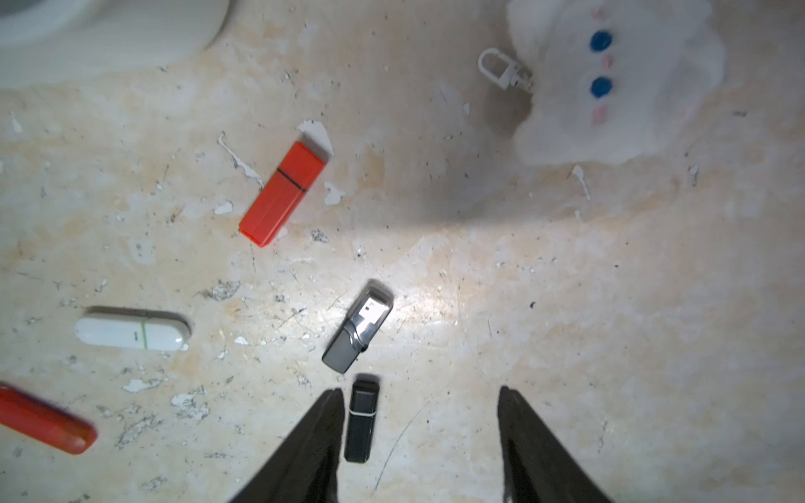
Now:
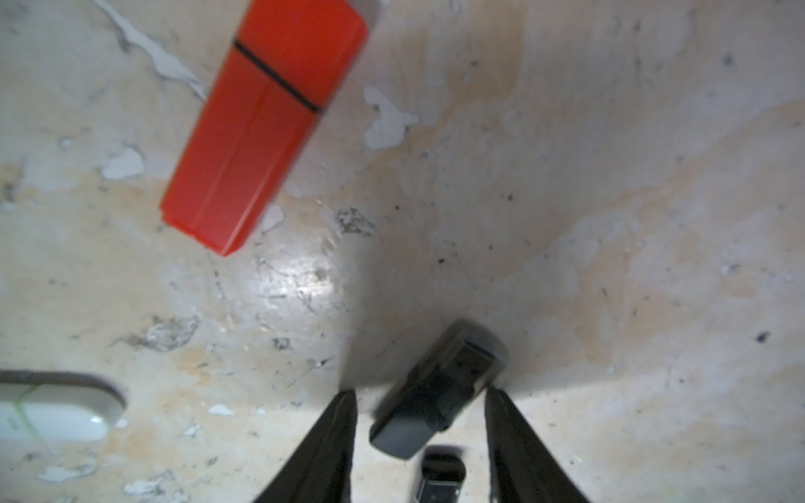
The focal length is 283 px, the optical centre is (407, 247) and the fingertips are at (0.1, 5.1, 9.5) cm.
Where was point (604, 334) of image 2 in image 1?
[447, 299]
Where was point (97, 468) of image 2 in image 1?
[161, 382]
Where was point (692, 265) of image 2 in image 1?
[481, 262]
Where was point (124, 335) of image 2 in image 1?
[201, 290]
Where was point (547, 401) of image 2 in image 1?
[424, 343]
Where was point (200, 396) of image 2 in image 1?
[232, 330]
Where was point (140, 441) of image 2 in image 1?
[191, 362]
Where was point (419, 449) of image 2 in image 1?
[349, 368]
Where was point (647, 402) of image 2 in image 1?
[482, 346]
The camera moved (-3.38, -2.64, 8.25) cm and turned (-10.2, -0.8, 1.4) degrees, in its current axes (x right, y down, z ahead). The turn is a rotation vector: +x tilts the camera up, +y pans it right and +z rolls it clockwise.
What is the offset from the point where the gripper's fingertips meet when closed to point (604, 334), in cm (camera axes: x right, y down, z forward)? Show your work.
Match in image 1: (447, 299)
Lens distortion: small
Corrected for the turn = (447, 299) rotated by (10.2, 0.8, -1.4) degrees = (451, 247)
Parallax in x = 451 - 604 = -153 px
Pixels from centre = 451 - 407 = 44 px
Depth = (focal length × move right - pixels from centre × move ahead) / parallax = (283 × (-3.38) - 44 × 8.25) / (-153) = (-956.54 - 363) / (-153) = -1319.54 / (-153) = 8.6 cm
Right of the camera ≈ 6.0 cm
Down from the camera ≈ 2.5 cm
From the fingertips = (right, down, depth) - fingertips = (6.0, 2.5, 8.6) - (0.1, 5.1, 9.5) = (5.9, -2.6, -0.9) cm
Is that point where the fingertips would close? no
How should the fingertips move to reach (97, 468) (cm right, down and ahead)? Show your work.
Match in image 1: (161, 382)
Lens distortion: small
Corrected for the turn = (161, 382) rotated by (10.2, 0.8, -1.4) degrees = (186, 329)
Parallax in y = 329 - 468 = -139 px
Pixels from centre = 329 - 247 = 82 px
Depth = (focal length × move down - pixels from centre × move ahead) / parallax = (283 × (-2.64) - 82 × 8.25) / (-139) = (-747.12 - 676.5) / (-139) = -1423.62 / (-139) = 10.2 cm
Right of the camera ≈ -11.2 cm
Down from the camera ≈ 7.4 cm
From the fingertips = (right, down, depth) - fingertips = (-11.2, 7.4, 10.2) - (0.1, 5.1, 9.5) = (-11.3, 2.3, 0.7) cm
Is that point where the fingertips would close? no
